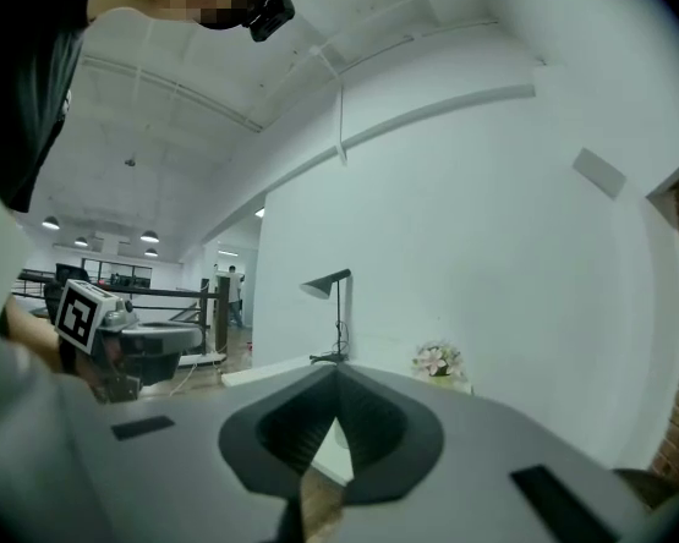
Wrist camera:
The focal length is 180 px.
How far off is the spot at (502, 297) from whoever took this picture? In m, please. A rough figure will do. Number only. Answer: 0.58
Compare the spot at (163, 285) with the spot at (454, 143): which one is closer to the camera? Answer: spot at (454, 143)
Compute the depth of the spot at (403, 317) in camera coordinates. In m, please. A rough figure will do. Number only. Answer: 0.82
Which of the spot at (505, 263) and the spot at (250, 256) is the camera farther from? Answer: spot at (250, 256)
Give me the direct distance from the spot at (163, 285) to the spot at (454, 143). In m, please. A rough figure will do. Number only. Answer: 7.02
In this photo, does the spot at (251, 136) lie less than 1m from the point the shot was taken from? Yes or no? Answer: No
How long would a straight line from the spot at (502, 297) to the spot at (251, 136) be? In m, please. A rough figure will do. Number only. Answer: 3.82
